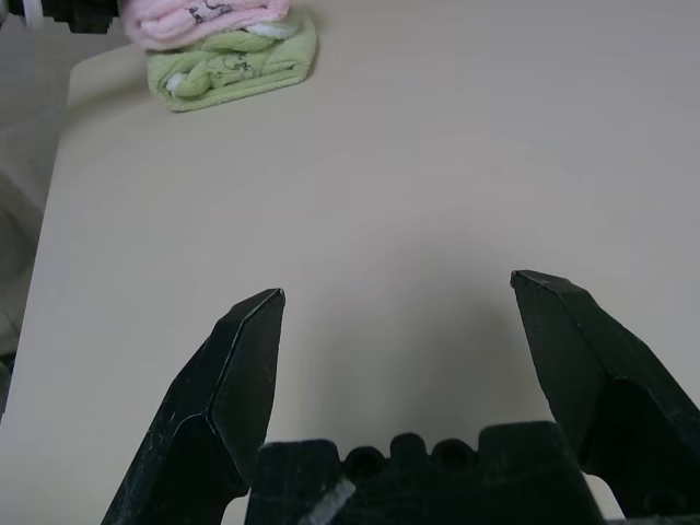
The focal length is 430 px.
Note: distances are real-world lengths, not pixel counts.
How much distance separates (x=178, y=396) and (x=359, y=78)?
0.321 meters

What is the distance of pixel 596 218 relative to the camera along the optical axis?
0.214 metres

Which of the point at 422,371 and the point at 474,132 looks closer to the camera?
the point at 422,371

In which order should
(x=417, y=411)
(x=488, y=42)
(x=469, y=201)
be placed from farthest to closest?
(x=488, y=42)
(x=469, y=201)
(x=417, y=411)

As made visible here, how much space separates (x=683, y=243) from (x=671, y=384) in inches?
6.45

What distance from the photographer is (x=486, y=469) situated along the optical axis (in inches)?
2.38

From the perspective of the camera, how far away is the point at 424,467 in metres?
0.062

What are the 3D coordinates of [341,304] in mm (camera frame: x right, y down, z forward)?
(-1, 21, 212)

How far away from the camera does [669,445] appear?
0.219 ft

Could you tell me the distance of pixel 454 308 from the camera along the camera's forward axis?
200mm

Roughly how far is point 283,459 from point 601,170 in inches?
9.49

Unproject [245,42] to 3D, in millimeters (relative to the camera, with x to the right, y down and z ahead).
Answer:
(-89, -198, 385)

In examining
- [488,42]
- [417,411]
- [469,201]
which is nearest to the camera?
[417,411]

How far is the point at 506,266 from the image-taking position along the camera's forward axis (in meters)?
0.207

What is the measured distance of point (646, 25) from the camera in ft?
1.068

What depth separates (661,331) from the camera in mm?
173

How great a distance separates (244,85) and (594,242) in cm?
29.6

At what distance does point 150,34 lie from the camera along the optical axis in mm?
382

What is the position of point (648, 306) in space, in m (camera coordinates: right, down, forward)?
(0.128, 0.019, 0.180)

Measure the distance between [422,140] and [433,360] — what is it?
15.3cm

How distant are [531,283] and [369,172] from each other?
17.3cm

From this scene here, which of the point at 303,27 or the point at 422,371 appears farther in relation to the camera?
the point at 303,27

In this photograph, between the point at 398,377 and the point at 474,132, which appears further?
the point at 474,132
